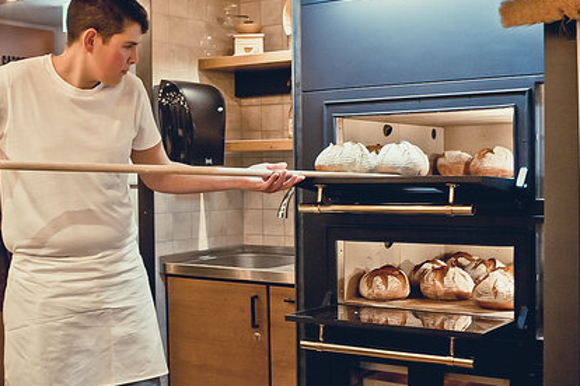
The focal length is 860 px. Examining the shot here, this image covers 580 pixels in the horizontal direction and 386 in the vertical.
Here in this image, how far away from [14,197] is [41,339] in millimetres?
362

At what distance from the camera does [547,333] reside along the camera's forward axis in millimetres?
2020

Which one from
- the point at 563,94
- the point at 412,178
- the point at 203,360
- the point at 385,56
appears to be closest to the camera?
the point at 563,94

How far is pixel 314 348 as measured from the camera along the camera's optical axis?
283 centimetres

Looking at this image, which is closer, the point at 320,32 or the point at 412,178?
the point at 412,178

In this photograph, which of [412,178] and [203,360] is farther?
[203,360]

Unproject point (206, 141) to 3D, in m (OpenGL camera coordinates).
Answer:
(-0.37, 0.22, -3.76)

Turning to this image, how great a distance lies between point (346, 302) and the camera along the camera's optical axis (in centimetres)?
301

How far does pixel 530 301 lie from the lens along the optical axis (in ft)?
8.57

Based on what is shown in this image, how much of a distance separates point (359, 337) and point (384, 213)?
16.9 inches

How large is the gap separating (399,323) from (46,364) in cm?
104

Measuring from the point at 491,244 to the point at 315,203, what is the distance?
0.57m

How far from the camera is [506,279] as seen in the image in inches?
107

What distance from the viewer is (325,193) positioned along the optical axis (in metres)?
2.79

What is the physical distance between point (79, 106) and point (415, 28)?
3.99ft

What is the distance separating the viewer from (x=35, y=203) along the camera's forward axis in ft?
6.96

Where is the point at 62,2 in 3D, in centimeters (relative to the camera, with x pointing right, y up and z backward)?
(-120, 101, -453)

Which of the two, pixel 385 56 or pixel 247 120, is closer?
pixel 385 56

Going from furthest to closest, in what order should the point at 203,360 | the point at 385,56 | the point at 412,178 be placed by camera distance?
1. the point at 203,360
2. the point at 385,56
3. the point at 412,178

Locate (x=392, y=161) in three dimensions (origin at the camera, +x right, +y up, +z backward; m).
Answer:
(0.32, 0.10, -2.65)

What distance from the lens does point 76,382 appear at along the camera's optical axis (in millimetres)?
2148

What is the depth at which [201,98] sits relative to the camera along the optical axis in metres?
3.77

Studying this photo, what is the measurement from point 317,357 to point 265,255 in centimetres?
150
